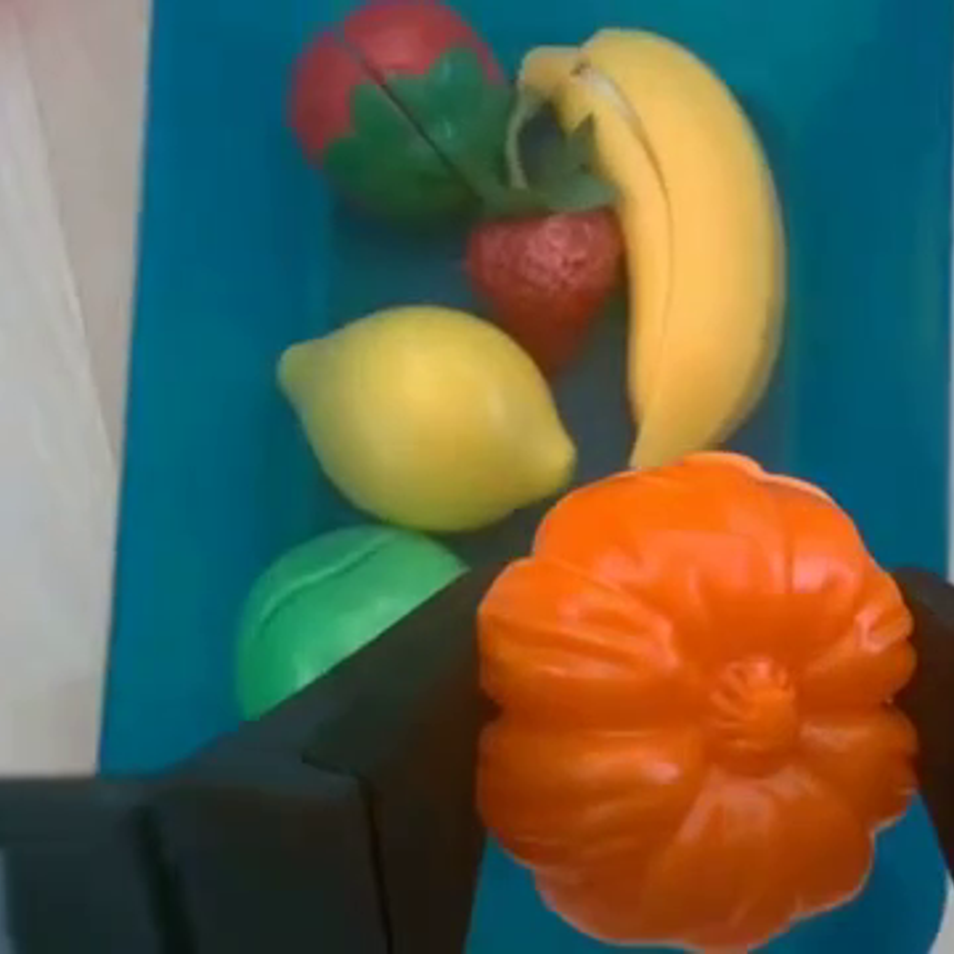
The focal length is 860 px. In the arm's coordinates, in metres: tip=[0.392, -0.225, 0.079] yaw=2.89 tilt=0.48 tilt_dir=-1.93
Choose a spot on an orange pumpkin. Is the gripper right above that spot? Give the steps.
Orange pumpkin: at (695, 780)
Where the gripper would land: (677, 615)
Gap right in the image ≈ -0.003 m
Gap up in the image ≈ -0.014 m
Image right, in the arm's axes = (cos(yaw), sin(yaw)) = (cos(2.89), sin(2.89)) = (-0.969, 0.249)
Image up, in the arm's axes = (-sin(yaw), cos(yaw)) = (-0.249, -0.969)
Move = gap right × image right + gap up × image up = -0.003 × (-0.969, 0.249) + (-0.014) × (-0.249, -0.969) = (0.006, 0.013) m
Goal = tip + move = (0.392, -0.225) + (0.006, 0.013) = (0.398, -0.212) m
Length of the move = √(0.006² + 0.013²) = 0.014 m
Lined up (within 0.02 m)? 0.014 < 0.02, so yes
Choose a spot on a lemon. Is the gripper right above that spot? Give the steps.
Lemon: at (420, 396)
Where the gripper would land: (677, 615)
Gap right in the image ≈ -0.041 m
Gap up in the image ≈ 0.037 m
Image right, in the arm's axes = (cos(yaw), sin(yaw)) = (cos(2.89), sin(2.89)) = (-0.969, 0.249)
Image up, in the arm's axes = (-sin(yaw), cos(yaw)) = (-0.249, -0.969)
Move = gap right × image right + gap up × image up = -0.041 × (-0.969, 0.249) + 0.037 × (-0.249, -0.969) = (0.031, -0.046) m
Goal = tip + move = (0.392, -0.225) + (0.031, -0.046) = (0.423, -0.271) m
Length of the move = √(0.031² + (-0.046)²) = 0.055 m
Lined up (within 0.02 m)? 0.055 ≥ 0.02, so no
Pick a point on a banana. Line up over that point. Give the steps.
Banana: at (685, 162)
Where the gripper would land: (677, 615)
Gap right in the image ≈ 0.009 m
Gap up in the image ≈ 0.085 m
Image right, in the arm's axes = (cos(yaw), sin(yaw)) = (cos(2.89), sin(2.89)) = (-0.969, 0.249)
Image up, in the arm's axes = (-sin(yaw), cos(yaw)) = (-0.249, -0.969)
Move = gap right × image right + gap up × image up = 0.009 × (-0.969, 0.249) + 0.085 × (-0.249, -0.969) = (-0.030, -0.080) m
Goal = tip + move = (0.392, -0.225) + (-0.030, -0.080) = (0.362, -0.305) m
Length of the move = √((-0.030)² + (-0.080)²) = 0.085 m
Lined up before moving (within 0.02 m)? 0.085 ≥ 0.02, so no
